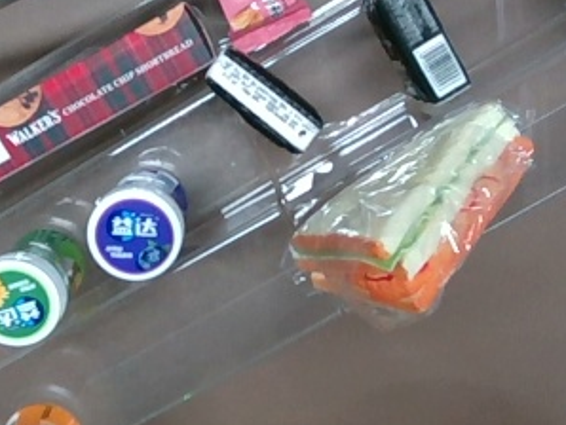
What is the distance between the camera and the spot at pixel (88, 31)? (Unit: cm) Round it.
about 55 cm
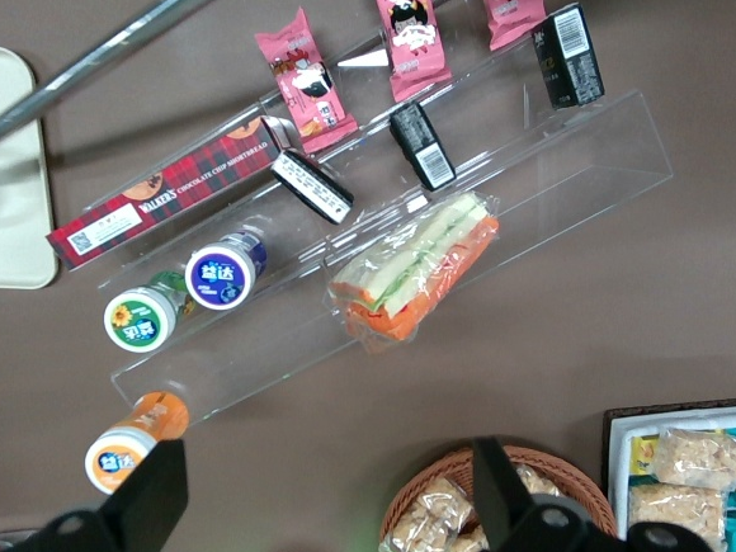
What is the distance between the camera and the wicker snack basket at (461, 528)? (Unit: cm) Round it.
about 61 cm
